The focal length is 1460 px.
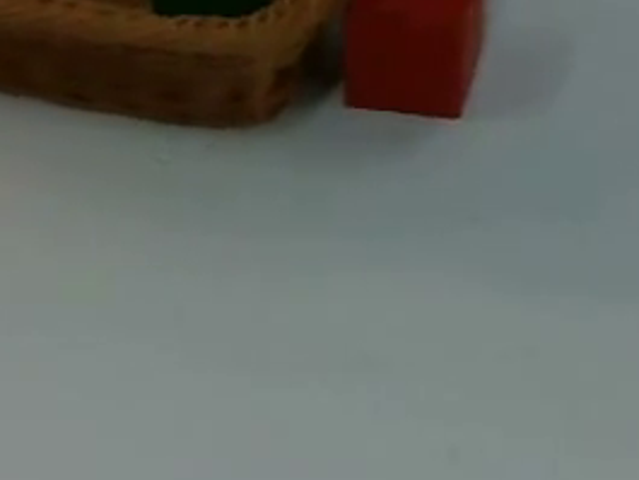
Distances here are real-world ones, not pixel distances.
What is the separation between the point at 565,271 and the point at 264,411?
0.13 meters

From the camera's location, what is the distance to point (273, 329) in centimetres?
52.8

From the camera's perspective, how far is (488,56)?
0.63 meters

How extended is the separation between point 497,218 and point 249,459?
14.5 cm

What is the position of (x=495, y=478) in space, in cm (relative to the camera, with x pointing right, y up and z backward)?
(5.8, -7.8, -47.5)

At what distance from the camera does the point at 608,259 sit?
0.54 metres

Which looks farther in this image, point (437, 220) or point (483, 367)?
point (437, 220)

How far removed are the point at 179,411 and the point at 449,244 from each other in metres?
0.12

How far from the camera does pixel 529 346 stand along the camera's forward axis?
1.693 ft

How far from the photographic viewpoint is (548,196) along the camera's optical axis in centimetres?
57.0

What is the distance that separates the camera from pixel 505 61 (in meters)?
0.63

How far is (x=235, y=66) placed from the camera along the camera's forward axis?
1.864 feet

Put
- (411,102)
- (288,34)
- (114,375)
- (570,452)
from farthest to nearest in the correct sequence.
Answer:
1. (411,102)
2. (288,34)
3. (114,375)
4. (570,452)

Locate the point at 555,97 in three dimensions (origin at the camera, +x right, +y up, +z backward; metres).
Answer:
(0.097, 0.058, -0.612)

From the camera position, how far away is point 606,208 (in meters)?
0.56

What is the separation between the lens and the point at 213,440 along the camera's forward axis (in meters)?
0.49

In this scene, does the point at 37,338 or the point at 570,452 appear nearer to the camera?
the point at 570,452

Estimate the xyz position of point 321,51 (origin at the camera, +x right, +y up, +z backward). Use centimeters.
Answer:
(0.1, 8.0, -64.0)

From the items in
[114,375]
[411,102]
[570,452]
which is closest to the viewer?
[570,452]

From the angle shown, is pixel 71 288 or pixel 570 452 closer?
pixel 570 452

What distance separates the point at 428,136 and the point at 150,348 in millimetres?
152

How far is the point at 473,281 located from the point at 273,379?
8.6cm
